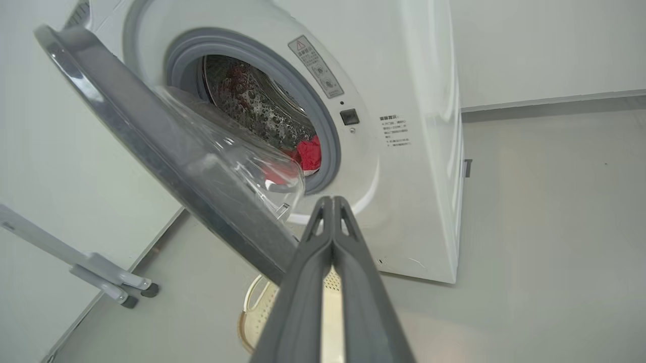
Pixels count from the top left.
distance to pixel column 546, row 69 minus distance to pixel column 415, row 65: 39.8 cm
spatial distance pixel column 520, row 173 to pixel column 546, row 69: 28.5 cm
depth reading for pixel column 563, row 18: 54.1 cm
depth at pixel column 586, row 196: 53.9 cm
lens-to-pixel column 562, row 27 distance: 55.4 cm
